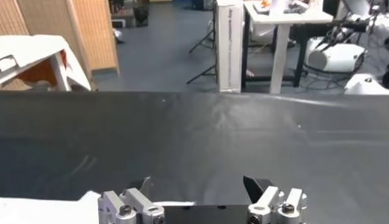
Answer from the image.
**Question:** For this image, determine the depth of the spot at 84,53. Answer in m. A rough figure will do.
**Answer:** 2.20 m from the camera.

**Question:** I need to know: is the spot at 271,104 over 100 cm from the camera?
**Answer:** no

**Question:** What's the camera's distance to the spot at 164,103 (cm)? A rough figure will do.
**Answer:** Estimated at 55 cm.

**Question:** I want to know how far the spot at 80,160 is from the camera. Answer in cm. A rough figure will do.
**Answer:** The spot at 80,160 sits about 40 cm away.

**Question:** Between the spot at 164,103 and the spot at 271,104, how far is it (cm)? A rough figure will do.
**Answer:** 23 cm or so.

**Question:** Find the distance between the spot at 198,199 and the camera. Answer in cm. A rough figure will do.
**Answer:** 33 cm.

